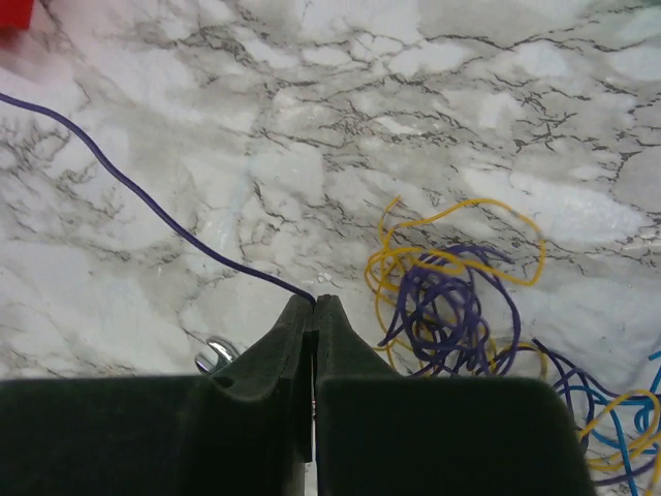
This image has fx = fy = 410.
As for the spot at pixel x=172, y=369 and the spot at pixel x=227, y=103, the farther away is the spot at pixel x=172, y=369.
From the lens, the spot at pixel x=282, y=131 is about twenty-one centimetres away.
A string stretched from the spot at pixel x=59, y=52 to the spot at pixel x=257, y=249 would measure seventeen centimetres.
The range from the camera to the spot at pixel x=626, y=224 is seventeen centimetres.
